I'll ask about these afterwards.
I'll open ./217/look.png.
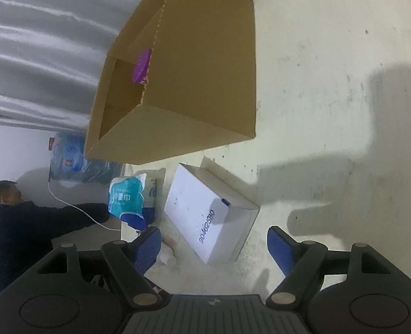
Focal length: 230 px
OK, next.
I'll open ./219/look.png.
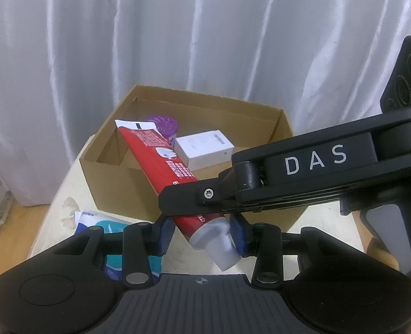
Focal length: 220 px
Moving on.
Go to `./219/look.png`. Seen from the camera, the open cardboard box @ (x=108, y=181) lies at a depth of twenty-six centimetres.
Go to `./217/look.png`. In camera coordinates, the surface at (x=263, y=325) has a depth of four centimetres.
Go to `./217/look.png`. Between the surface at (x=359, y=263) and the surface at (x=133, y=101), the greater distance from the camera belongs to the surface at (x=133, y=101).
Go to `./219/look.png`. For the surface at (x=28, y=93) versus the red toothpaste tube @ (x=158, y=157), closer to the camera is the red toothpaste tube @ (x=158, y=157).
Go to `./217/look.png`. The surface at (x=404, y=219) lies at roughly ten centimetres from the camera.
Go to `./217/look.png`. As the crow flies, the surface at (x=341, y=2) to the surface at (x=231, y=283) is thirty centimetres.
